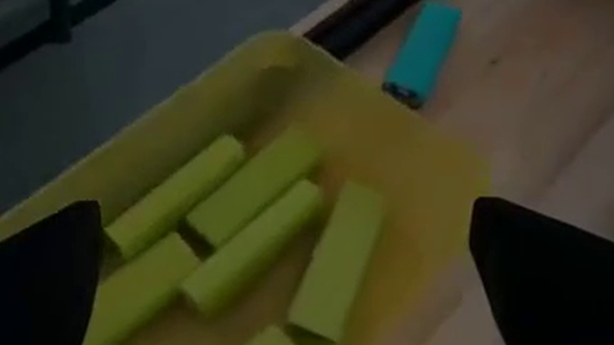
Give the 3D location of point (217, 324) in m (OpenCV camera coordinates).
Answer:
(-0.039, 0.066, 0.257)

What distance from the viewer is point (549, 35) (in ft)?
1.227

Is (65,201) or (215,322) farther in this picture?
(215,322)

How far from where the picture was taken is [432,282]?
0.281 m

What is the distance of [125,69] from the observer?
143.9 cm

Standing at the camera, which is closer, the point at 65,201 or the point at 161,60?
the point at 65,201

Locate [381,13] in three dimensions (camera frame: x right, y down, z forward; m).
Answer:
(0.045, -0.098, 0.361)

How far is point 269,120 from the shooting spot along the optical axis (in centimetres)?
30.0

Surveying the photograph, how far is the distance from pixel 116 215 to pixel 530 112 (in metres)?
0.231

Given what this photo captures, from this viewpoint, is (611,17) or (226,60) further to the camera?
(611,17)

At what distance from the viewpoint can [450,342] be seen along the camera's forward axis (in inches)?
10.48

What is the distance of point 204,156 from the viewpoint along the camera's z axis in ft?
0.903

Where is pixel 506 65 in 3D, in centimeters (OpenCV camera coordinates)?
(11.7, -6.4, 35.8)

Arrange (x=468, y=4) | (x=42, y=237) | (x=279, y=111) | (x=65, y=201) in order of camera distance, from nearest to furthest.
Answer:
(x=42, y=237) → (x=65, y=201) → (x=279, y=111) → (x=468, y=4)

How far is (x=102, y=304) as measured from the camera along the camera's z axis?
0.242 metres

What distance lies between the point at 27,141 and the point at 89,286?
1357 mm

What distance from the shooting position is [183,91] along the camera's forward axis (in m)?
0.246

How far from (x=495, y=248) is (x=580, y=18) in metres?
0.331

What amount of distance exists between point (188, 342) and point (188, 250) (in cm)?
3.9

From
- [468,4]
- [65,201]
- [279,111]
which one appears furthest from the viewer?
[468,4]

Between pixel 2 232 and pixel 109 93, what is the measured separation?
4.149ft

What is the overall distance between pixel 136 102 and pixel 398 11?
111.9cm

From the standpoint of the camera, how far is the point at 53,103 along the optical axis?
53.74 inches
